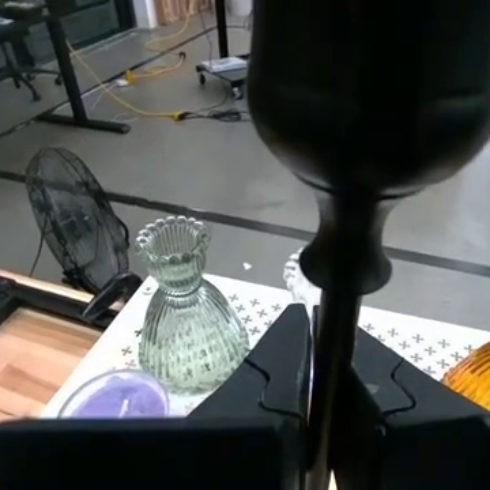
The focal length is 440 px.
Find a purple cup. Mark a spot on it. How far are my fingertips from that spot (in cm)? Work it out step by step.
Where the fingertips would meet: at (317, 321), depth: about 10.9 cm
Purple cup: at (124, 394), depth: about 21.7 cm
Ahead = object depth - fingertip depth = 21.7 - 10.9 = 10.8 cm
Right of the fingertips: about -8.5 cm
Down from the fingertips: about 5.5 cm
Straight-line distance = sqrt(ahead^2 + right^2 + down^2) = sqrt(10.8^2 + (-8.5)^2 + 5.5^2) = 14.8 cm
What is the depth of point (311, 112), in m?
0.060
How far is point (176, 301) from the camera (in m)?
0.248
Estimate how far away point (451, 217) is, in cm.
211.3
